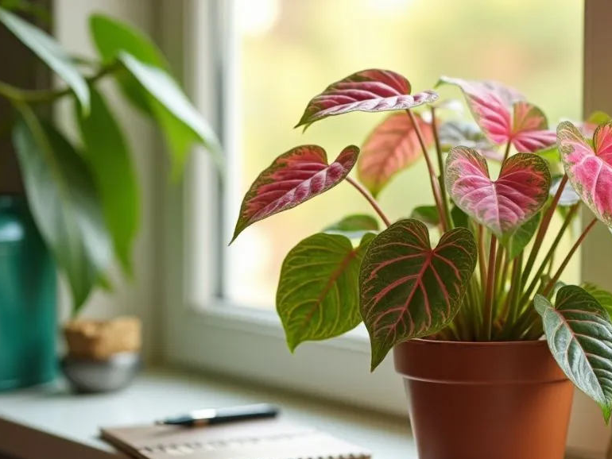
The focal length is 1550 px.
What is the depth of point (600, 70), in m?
1.345
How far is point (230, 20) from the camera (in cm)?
184.7
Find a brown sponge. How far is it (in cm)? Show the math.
Location: (102, 337)
Endpoints: (66, 340), (141, 333)
Size in the image = √((141 - 66)² + (340 - 333)²) = 75 px
True size ≈ 8.2 cm
Depth = focal length × true size / size in the image = 1550 × 8.2 / 75 = 169.5 cm
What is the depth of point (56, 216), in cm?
162.5
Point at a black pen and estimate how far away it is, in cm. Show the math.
Location: (221, 415)
Endpoints: (156, 422), (276, 409)
Size in the image = √((276 - 156)² + (422 - 409)²) = 121 px
True size ≈ 12.0 cm
Depth = focal length × true size / size in the image = 1550 × 12.0 / 121 = 153.7 cm
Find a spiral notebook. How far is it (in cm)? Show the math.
Location: (234, 449)
Endpoints: (103, 438), (368, 452)
Size in the image = √((368 - 103)² + (452 - 438)²) = 265 px
True size ≈ 24.2 cm
Depth = focal length × true size / size in the image = 1550 × 24.2 / 265 = 141.5 cm
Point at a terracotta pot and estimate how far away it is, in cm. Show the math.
Location: (486, 414)
Endpoints: (394, 360), (562, 456)
Size in the image = √((562 - 394)² + (456 - 360)²) = 193 px
True size ≈ 14.8 cm
Depth = focal length × true size / size in the image = 1550 × 14.8 / 193 = 118.9 cm
